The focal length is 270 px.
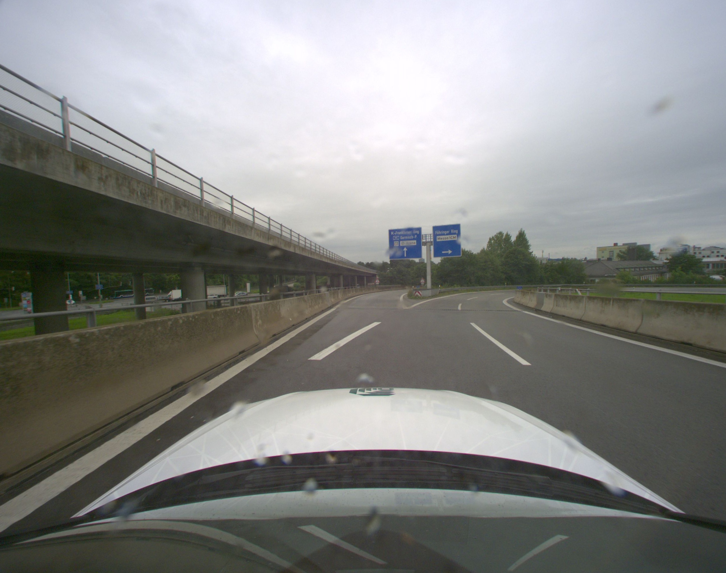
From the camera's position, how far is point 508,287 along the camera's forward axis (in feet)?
181

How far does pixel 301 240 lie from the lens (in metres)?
24.7

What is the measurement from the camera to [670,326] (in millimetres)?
7051

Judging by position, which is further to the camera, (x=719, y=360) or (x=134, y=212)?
(x=134, y=212)

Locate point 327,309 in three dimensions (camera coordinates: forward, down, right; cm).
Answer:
(1756, 154, -260)

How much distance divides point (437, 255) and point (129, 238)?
32.5 m

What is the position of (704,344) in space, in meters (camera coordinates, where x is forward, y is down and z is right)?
(6.04, 1.31, 7.48)

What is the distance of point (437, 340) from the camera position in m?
7.37

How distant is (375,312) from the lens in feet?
51.0

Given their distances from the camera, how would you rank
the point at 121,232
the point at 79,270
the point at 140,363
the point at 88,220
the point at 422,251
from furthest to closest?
the point at 422,251 > the point at 79,270 > the point at 121,232 > the point at 88,220 > the point at 140,363

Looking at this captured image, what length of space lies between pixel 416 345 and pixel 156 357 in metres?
5.20

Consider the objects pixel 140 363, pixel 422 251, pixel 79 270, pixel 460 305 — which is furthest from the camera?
pixel 422 251

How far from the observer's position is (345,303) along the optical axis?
77.8 feet

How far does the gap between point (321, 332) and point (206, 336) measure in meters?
4.30

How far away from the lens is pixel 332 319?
1241 cm

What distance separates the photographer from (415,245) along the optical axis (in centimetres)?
3803

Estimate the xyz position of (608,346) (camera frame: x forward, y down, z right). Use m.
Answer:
(6.51, 1.45, 5.77)

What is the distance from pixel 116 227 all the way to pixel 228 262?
8768 mm

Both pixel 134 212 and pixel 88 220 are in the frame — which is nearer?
pixel 134 212

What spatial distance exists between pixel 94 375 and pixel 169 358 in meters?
1.12

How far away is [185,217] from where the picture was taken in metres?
9.08

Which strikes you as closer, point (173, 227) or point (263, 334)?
point (263, 334)

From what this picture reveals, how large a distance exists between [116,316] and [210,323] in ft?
208
